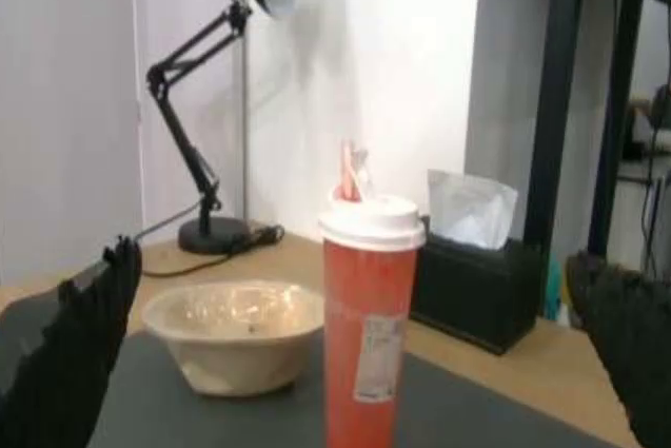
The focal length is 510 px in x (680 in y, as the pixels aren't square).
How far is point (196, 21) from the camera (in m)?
1.21
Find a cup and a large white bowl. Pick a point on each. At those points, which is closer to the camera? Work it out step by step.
Cup: pixel (374, 236), depth ≈ 39.3 cm
Large white bowl: pixel (262, 342), depth ≈ 51.8 cm
Comparison: 39.3 < 51.8
Closer to the camera: cup
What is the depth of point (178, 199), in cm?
134.8
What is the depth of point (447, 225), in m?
0.76
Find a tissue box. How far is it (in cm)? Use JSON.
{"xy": [476, 294], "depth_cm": 68.8}
